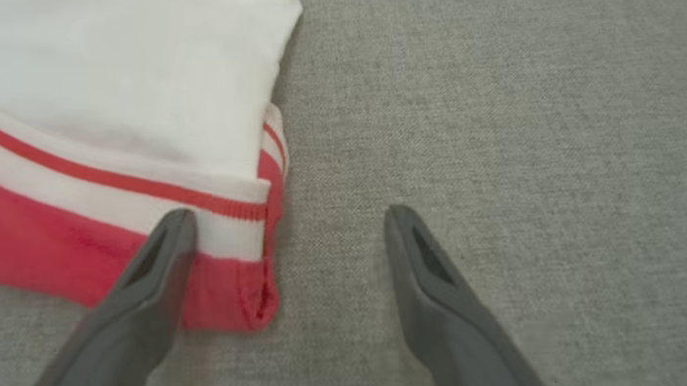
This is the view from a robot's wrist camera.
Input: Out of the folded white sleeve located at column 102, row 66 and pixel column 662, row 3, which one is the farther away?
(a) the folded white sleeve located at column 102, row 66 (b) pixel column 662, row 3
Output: (b)
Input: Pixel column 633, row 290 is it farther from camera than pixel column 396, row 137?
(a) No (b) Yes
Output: (a)
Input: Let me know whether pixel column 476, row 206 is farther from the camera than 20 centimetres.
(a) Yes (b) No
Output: (b)
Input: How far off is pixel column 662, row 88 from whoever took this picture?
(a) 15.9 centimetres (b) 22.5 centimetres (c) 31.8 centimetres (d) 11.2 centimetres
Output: (a)
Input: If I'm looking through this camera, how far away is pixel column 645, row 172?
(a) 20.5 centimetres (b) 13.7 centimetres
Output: (b)
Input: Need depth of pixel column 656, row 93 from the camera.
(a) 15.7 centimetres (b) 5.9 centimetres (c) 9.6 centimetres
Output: (a)
